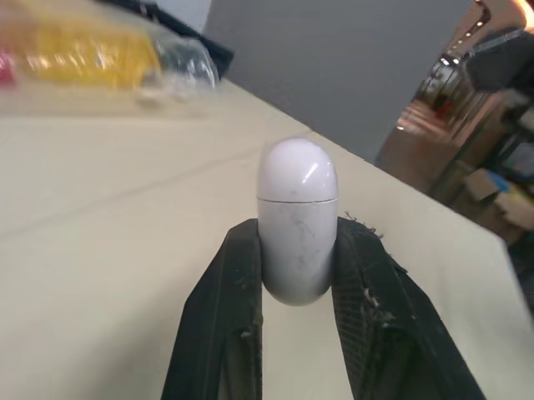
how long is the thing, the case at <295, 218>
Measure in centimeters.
4.1 cm

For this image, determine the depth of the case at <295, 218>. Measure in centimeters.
7.5 cm

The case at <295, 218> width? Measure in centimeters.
1.9 cm

